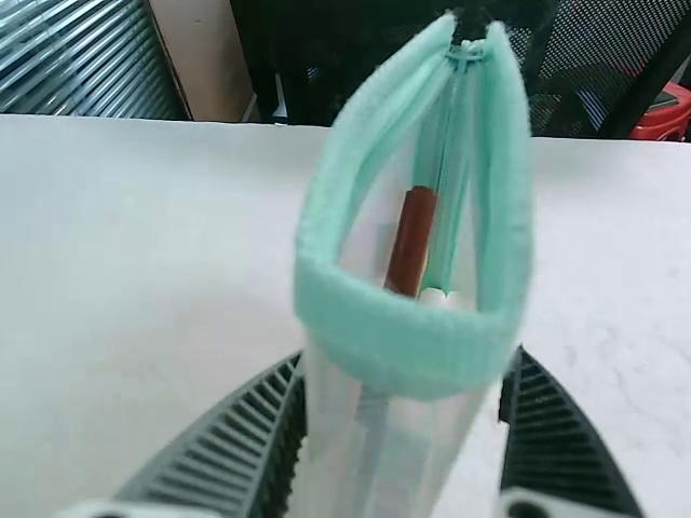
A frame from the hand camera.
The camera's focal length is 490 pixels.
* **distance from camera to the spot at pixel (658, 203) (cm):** 36.7
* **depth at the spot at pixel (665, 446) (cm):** 25.1
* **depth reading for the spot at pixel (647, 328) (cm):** 29.8
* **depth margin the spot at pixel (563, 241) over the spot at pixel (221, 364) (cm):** 6.8
